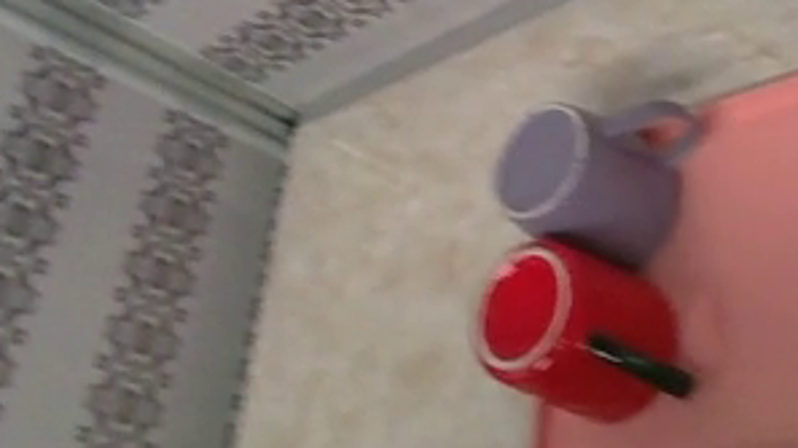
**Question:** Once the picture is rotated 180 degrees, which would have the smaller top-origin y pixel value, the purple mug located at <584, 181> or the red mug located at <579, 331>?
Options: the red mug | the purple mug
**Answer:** the red mug

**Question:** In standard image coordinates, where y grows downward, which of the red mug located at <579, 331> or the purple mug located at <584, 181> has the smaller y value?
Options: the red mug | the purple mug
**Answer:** the purple mug

